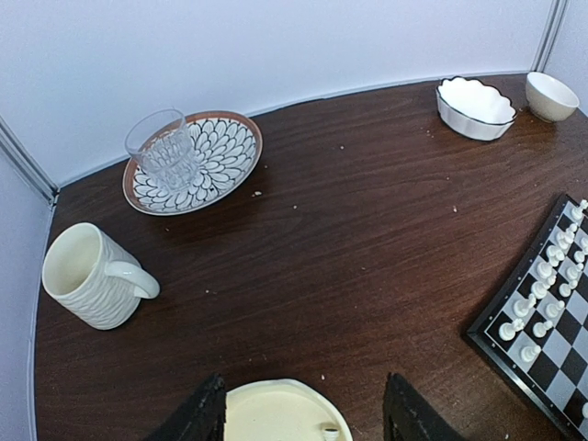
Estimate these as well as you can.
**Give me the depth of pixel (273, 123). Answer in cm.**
47.7 centimeters

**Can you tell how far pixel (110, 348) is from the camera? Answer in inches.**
11.4 inches

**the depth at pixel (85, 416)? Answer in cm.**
24.3 centimeters

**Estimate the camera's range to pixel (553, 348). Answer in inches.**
9.0 inches

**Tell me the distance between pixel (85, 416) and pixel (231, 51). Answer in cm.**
53.3 centimeters

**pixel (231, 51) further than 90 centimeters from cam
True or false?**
False

